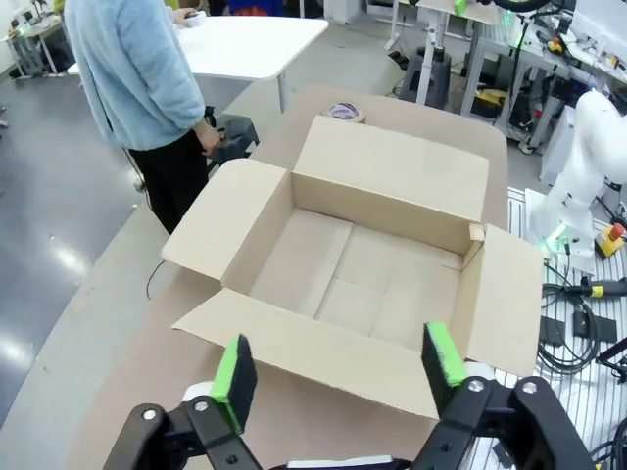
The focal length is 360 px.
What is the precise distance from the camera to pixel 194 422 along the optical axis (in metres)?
0.096

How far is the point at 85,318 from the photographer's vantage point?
1.524m

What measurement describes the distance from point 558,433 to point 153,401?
0.571 metres

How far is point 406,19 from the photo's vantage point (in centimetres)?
360.3

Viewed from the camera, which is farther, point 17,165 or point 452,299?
point 17,165

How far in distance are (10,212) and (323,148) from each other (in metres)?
2.707

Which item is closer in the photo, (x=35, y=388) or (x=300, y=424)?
(x=300, y=424)

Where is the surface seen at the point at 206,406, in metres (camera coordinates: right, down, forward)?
(-0.034, 0.054, 0.102)

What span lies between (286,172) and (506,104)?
6.679 feet

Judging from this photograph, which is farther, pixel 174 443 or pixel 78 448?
pixel 78 448

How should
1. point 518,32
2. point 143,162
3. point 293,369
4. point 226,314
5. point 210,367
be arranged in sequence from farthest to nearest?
point 518,32 > point 143,162 > point 210,367 > point 226,314 > point 293,369

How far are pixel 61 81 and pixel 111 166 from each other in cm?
236.1

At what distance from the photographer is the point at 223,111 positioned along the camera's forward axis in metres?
2.397

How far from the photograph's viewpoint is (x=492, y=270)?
493 millimetres

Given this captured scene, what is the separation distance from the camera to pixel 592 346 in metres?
0.616

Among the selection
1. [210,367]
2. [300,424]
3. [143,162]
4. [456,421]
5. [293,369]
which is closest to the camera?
[456,421]

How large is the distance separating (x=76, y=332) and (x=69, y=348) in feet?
0.309

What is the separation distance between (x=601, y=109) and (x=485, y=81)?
2.068m

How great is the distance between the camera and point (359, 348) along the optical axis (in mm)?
423

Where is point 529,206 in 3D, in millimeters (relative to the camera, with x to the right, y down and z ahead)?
(619, -94, 874)

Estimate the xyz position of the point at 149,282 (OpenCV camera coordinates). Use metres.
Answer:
(-0.808, 0.217, 1.638)

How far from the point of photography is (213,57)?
1168mm

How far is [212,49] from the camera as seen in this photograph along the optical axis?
1.211 metres
